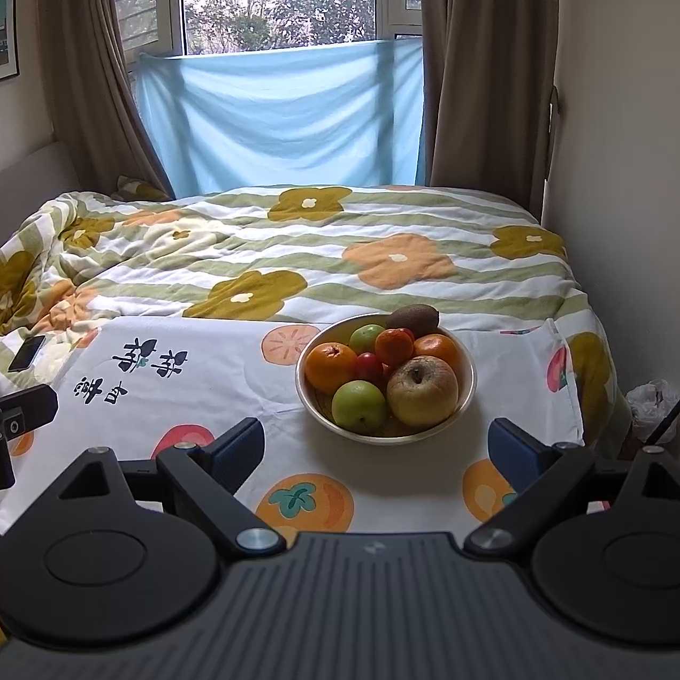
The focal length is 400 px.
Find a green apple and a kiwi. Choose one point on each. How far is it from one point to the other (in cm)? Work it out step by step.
Green apple: pixel (358, 405), depth ≈ 38.1 cm
Kiwi: pixel (413, 317), depth ≈ 47.2 cm
Offset in the image plane ≈ 10.8 cm
Depth offset = 47.2 − 38.1 = 9.1 cm
Straight-line distance = √(offset in the image plane² + depth offset²) = √(10.8² + 9.1²) = 14.1 cm
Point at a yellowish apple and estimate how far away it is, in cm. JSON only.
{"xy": [422, 391], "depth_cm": 37.2}
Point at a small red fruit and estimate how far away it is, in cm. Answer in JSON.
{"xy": [369, 367], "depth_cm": 41.5}
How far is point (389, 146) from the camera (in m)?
1.613
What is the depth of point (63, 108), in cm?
122.5
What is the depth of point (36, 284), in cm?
87.2
